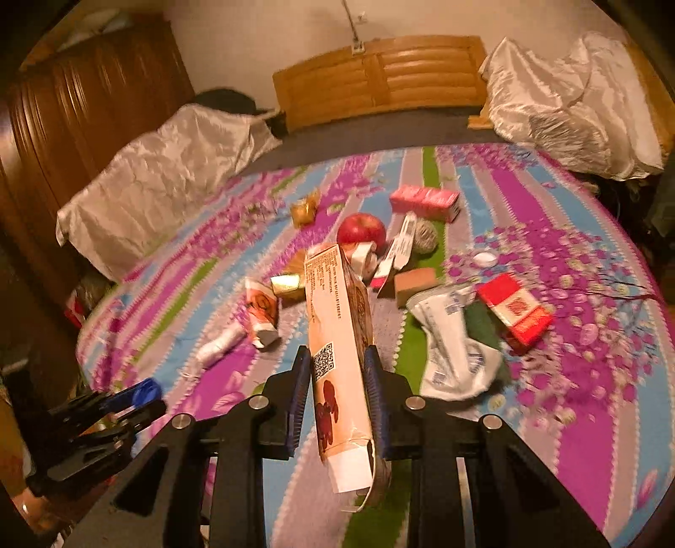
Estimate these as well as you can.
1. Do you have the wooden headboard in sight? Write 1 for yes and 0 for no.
1
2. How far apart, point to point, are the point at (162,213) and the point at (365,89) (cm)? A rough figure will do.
roughly 144 cm
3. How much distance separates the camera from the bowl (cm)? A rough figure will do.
I can't spot any bowl.
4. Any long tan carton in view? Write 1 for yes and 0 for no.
1
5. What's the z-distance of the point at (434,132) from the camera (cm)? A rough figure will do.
The point at (434,132) sits about 87 cm away.
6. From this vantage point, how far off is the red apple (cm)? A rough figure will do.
The camera is 37 cm from the red apple.
